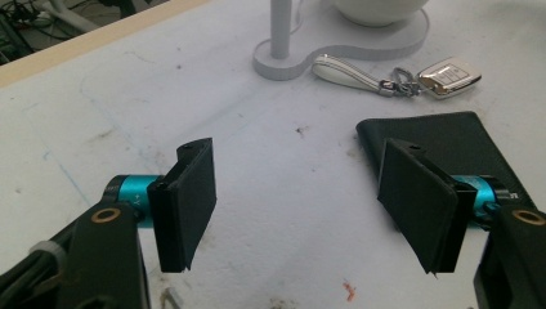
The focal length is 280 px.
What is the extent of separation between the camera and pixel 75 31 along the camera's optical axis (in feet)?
4.609

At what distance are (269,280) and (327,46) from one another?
0.832ft

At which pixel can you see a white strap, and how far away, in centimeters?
(344,71), 28.9 centimeters

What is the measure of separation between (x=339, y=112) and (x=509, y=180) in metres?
0.148

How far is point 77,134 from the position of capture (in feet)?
0.825

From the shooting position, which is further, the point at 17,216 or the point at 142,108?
the point at 142,108

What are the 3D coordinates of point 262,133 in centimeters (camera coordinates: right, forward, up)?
(-1.0, 25.8, 2.0)

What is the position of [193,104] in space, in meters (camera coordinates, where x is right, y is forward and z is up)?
(-0.079, 0.277, 0.049)

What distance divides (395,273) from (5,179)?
0.307m

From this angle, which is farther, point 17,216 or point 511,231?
point 17,216

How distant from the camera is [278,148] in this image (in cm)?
24.9

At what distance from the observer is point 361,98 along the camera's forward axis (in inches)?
11.44

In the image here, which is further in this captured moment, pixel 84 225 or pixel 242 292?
pixel 242 292

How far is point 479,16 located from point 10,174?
583 mm

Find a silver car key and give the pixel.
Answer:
[448, 76]

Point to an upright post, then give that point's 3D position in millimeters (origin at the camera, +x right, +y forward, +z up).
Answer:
(281, 25), at (8, 274, 127)

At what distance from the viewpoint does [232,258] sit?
194 millimetres

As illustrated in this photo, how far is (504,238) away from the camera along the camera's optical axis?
0.064 metres

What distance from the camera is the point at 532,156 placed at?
0.839 feet

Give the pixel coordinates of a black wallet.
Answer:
(450, 146)

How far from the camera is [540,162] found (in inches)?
9.91
